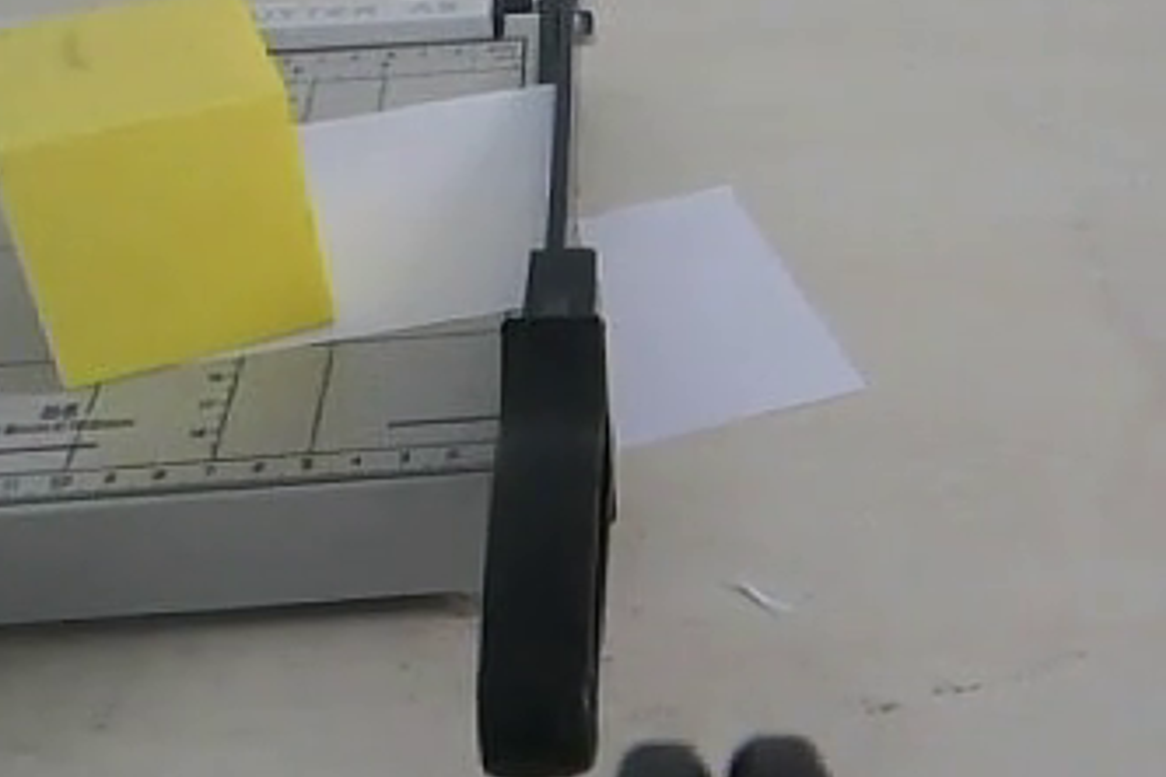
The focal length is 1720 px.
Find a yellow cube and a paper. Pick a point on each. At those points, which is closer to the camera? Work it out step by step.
Yellow cube: pixel (145, 152), depth: about 35.8 cm
Paper: pixel (719, 337), depth: about 45.4 cm
Depths: 35.8 < 45.4
Closer to the camera: yellow cube
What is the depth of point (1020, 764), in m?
0.334
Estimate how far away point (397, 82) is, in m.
0.495
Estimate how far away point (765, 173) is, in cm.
52.3
